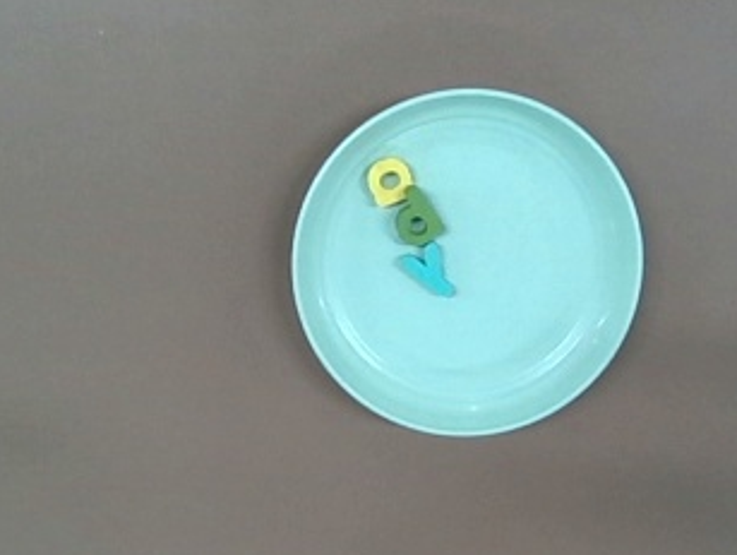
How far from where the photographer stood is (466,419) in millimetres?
550

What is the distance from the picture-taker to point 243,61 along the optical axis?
53.5cm

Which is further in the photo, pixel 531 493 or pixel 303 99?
pixel 531 493

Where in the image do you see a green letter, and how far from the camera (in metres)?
(418, 224), 0.541 metres

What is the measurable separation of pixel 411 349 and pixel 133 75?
0.222 meters

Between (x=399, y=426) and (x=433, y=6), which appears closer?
(x=433, y=6)

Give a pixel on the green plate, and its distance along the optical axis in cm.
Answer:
(538, 308), 55.1 cm

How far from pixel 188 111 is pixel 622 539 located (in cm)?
37.3

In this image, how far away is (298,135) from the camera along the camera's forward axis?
54.1 cm

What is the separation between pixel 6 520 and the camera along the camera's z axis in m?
0.591

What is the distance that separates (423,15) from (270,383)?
0.759ft

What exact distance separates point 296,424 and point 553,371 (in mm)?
160

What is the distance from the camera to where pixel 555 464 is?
0.570 m

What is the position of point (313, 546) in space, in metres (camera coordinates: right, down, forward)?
(-0.035, 0.173, 0.587)

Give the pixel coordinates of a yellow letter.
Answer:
[392,181]

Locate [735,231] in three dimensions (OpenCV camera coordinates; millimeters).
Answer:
(216, -26, 541)

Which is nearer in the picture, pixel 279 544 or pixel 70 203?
pixel 70 203

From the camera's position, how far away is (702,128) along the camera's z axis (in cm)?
53.1

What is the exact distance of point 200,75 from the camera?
537mm

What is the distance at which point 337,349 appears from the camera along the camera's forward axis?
21.49 inches
